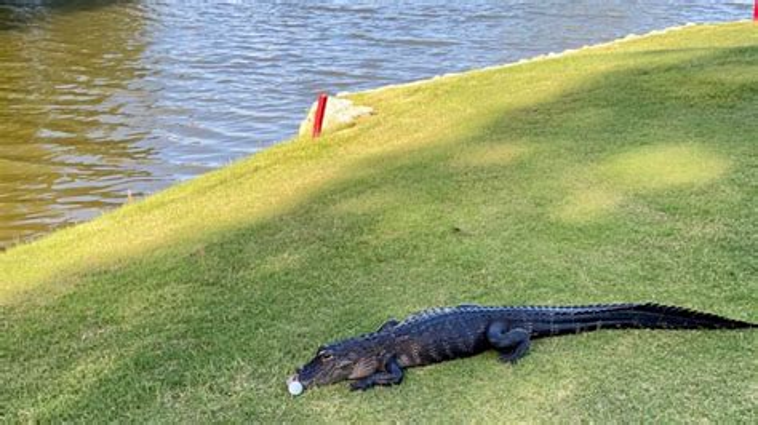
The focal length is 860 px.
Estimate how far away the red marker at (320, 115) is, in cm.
705.9
